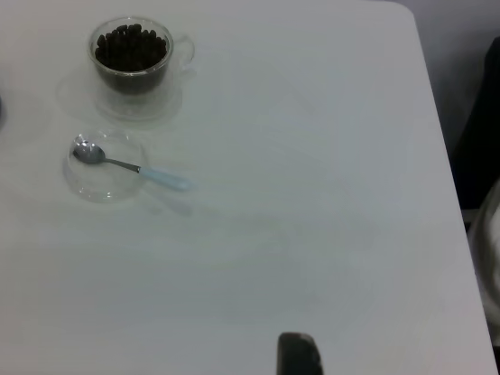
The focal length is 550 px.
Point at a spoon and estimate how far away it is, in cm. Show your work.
Location: (87, 152)
Edges: (74, 146), (183, 191)
Size in the image = √((183 - 74)² + (191 - 146)²) = 118 px
Real size ≈ 12.5 cm
Distance from the camera = focal length · real size / size in the image = 550 · 12.5 / 118 = 58.3 cm
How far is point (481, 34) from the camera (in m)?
0.855
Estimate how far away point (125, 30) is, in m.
0.574
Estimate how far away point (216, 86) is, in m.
0.638
